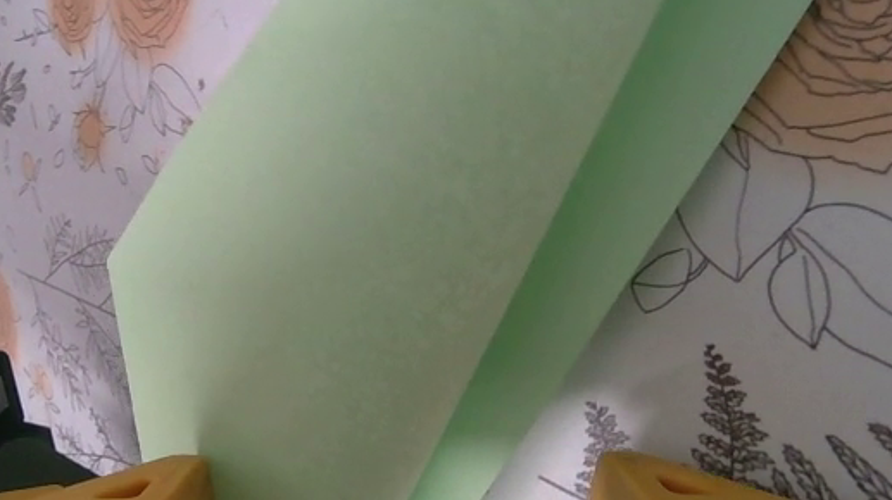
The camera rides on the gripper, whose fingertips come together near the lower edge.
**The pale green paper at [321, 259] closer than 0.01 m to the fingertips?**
No.

